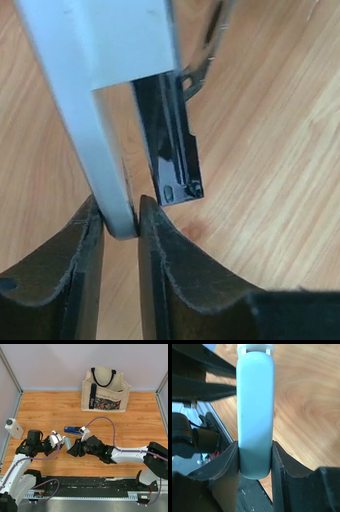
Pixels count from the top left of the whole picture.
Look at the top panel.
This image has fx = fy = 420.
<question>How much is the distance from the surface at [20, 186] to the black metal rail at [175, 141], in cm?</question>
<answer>Around 14.1 cm.</answer>
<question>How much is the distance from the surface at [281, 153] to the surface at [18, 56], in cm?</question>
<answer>Around 14.9 cm.</answer>
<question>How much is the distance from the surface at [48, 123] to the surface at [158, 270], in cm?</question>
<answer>Around 15.7 cm.</answer>
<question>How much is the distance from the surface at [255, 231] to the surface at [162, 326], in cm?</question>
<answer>Around 16.1 cm.</answer>
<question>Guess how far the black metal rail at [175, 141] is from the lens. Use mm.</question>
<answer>111 mm from the camera.</answer>
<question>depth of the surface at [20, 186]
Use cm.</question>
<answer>22.4 cm.</answer>
